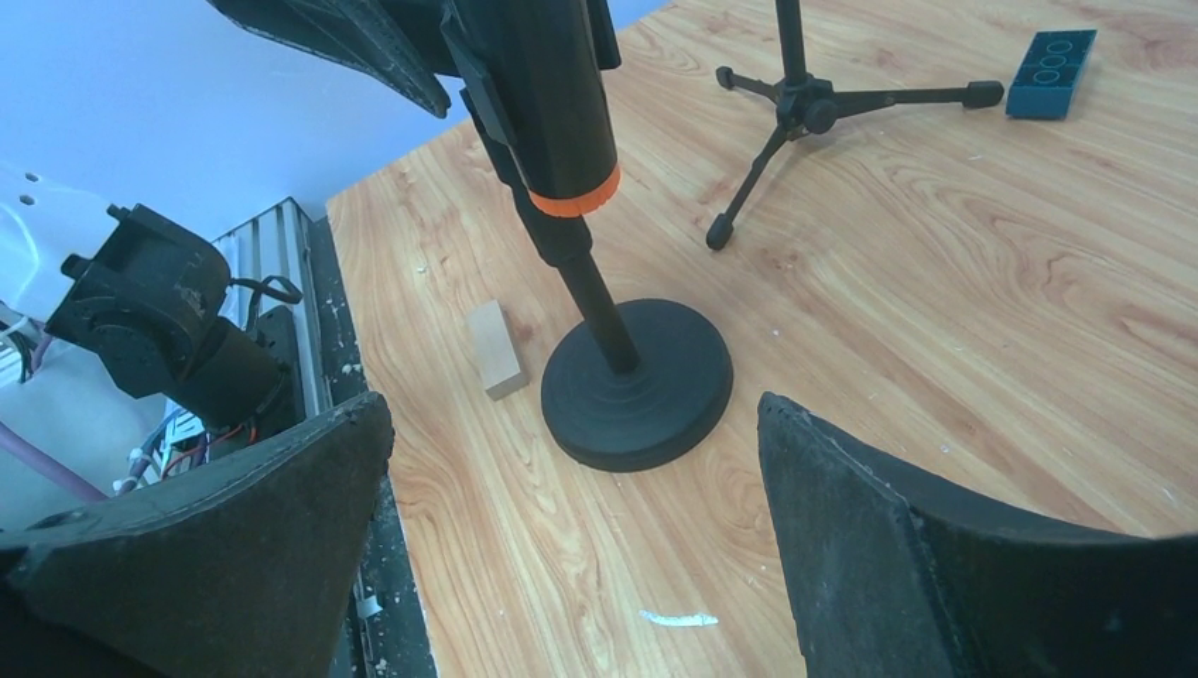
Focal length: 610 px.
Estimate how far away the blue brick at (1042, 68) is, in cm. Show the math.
Real size ≈ 3.7 cm
Opposite edges: (1023, 61), (1078, 83)
Apparent size = √((1078 - 1023)² + (83 - 61)²) = 59 px
Depth = focal length × real size / apparent size = 610 × 3.7 / 59 = 38.3 cm
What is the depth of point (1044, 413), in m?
0.263
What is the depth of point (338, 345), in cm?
49.7
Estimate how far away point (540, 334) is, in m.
0.403
